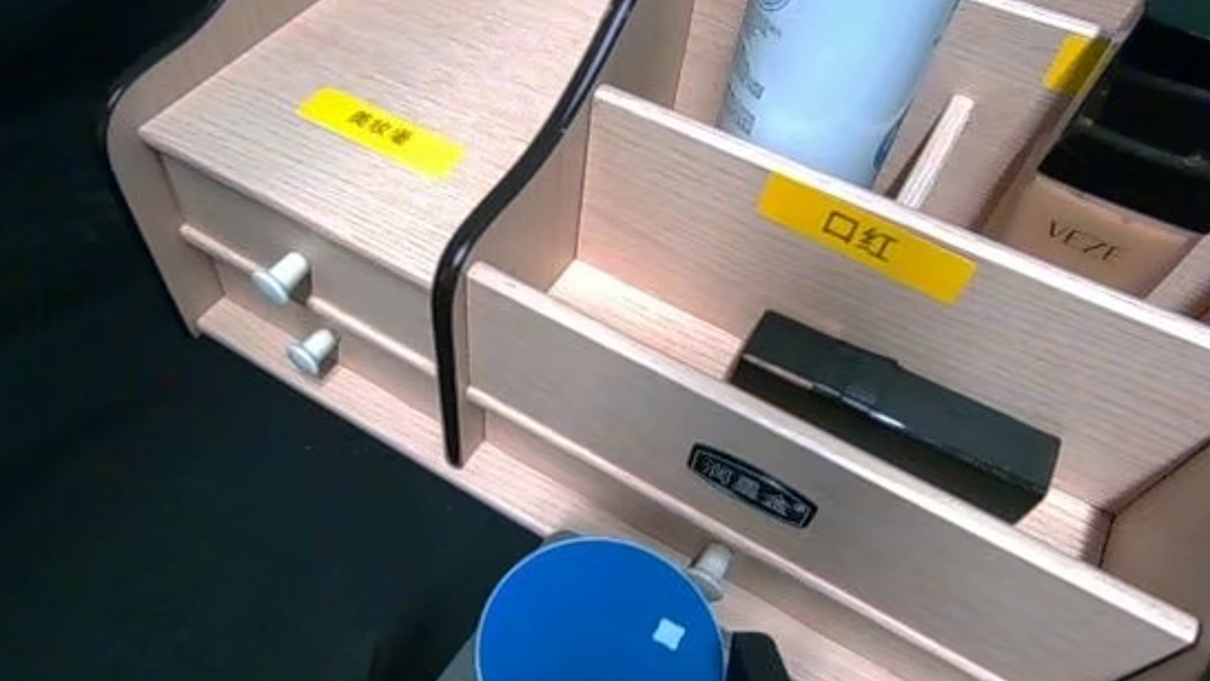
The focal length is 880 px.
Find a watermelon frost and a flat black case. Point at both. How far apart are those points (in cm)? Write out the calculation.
Watermelon frost: at (599, 659), depth ≈ 18.6 cm
Flat black case: at (896, 407), depth ≈ 21.2 cm
Gap in the image plane ≈ 9.2 cm
Depth gap = 21.2 - 18.6 = 2.6 cm
Straight-line distance = √(gap in the image plane² + depth gap²) = √(9.2² + 2.6²) = 9.6 cm
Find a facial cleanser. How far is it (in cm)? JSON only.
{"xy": [865, 7], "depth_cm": 17.5}
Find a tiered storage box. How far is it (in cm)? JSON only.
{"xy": [473, 52], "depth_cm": 26.2}
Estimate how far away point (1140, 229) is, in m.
0.19
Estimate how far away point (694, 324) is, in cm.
25.0
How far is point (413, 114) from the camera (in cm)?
24.5
